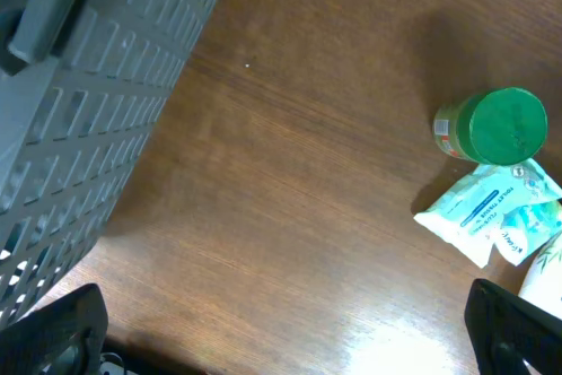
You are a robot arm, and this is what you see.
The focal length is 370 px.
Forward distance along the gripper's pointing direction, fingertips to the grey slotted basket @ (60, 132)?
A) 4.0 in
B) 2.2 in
A
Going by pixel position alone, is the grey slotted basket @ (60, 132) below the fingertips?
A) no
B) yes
A
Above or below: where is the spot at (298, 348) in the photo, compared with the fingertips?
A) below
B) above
A
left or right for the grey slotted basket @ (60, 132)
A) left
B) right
A
